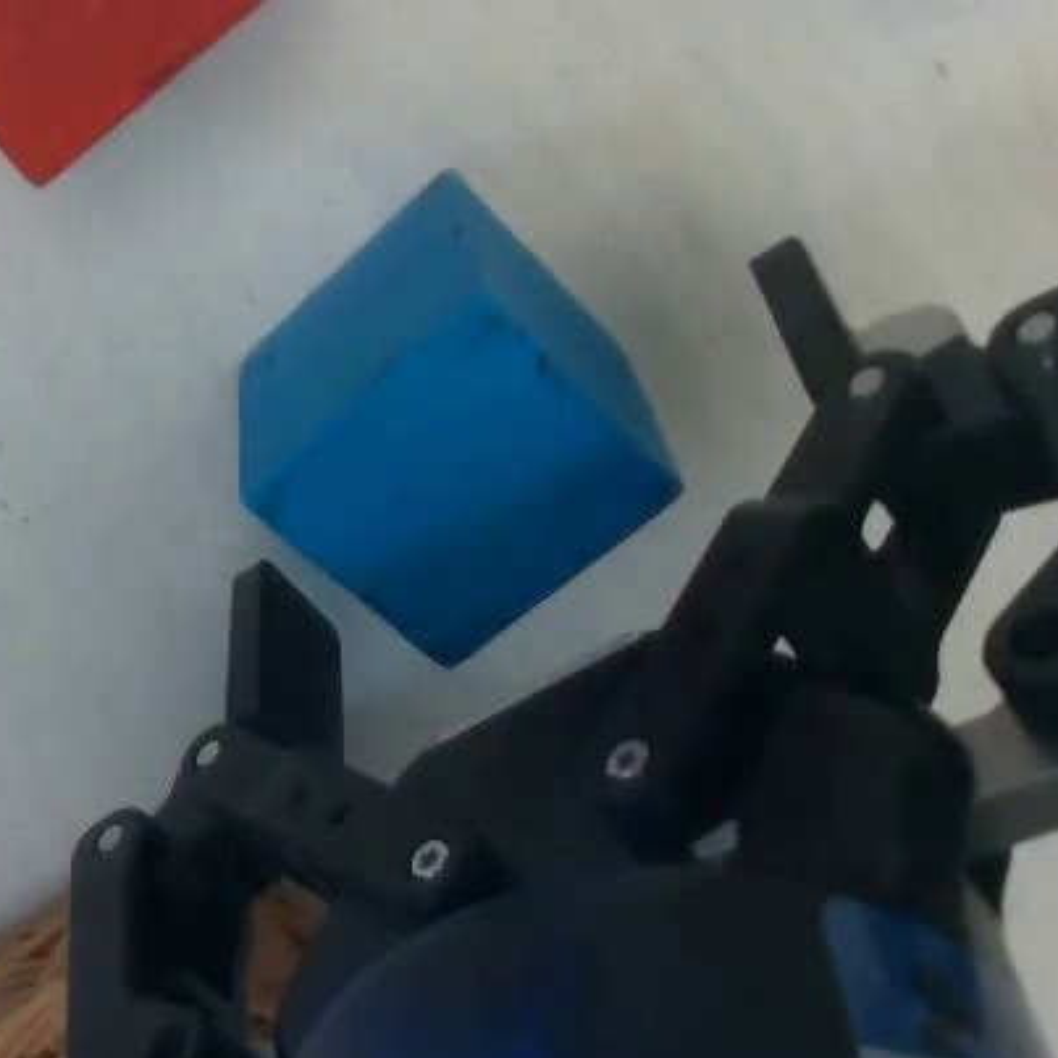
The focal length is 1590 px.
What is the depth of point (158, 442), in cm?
29.0
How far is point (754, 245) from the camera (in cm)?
27.3
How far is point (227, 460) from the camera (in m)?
0.293
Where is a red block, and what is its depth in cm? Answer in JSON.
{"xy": [48, 72], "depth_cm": 20.0}
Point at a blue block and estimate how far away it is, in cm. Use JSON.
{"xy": [455, 444], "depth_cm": 23.5}
